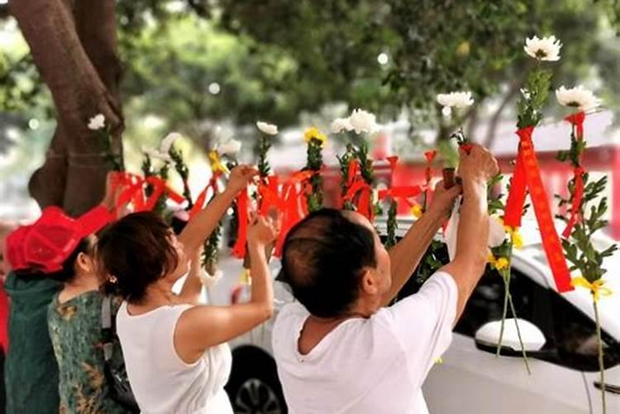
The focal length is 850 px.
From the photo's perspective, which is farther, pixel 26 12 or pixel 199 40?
pixel 199 40

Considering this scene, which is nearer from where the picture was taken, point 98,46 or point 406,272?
point 406,272

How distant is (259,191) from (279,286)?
134cm

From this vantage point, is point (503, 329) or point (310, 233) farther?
point (503, 329)

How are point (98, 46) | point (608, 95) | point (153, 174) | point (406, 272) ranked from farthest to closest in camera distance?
point (608, 95) → point (98, 46) → point (153, 174) → point (406, 272)

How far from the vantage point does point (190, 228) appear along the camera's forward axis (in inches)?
111

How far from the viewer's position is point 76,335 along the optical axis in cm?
276

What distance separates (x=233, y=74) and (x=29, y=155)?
1076 inches

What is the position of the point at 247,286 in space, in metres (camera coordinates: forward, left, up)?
(5.01, 0.37, -0.46)

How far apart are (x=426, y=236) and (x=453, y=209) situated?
0.12 metres

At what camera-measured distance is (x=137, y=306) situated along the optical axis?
7.70ft

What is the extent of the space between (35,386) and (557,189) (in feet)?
24.7

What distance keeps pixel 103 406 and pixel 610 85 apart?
13840 mm

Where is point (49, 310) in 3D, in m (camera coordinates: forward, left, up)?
(2.90, 0.89, -0.35)

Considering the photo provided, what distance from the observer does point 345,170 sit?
9.87 ft

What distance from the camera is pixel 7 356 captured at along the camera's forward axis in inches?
127

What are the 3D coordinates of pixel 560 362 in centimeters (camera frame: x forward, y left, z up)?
(335, -98, -61)

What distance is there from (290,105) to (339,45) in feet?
30.8

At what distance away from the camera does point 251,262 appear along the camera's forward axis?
2.21 meters

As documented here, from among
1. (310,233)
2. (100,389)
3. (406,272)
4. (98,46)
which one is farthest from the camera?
(98,46)

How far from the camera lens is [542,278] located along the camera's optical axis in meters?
3.62

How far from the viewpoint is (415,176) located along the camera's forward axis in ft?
28.8

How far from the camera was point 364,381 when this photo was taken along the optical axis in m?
1.84
